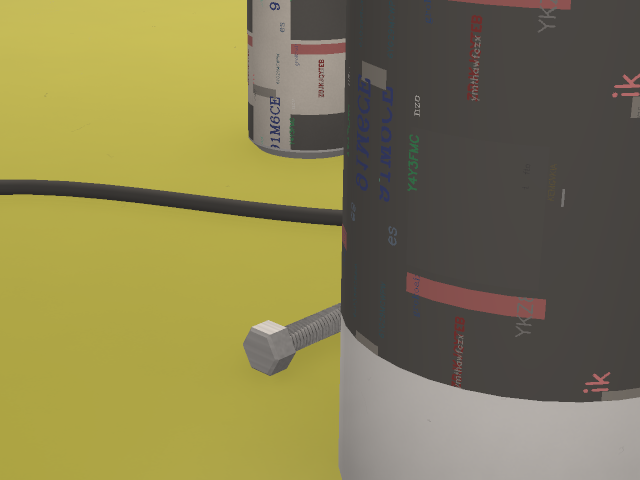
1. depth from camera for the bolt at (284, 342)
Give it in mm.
330 mm.
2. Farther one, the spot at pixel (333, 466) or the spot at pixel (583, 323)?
The spot at pixel (333, 466).
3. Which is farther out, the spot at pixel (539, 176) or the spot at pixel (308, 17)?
The spot at pixel (308, 17).
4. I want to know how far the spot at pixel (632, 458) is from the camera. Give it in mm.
243 mm.
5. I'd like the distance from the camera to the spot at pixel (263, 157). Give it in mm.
526 mm.
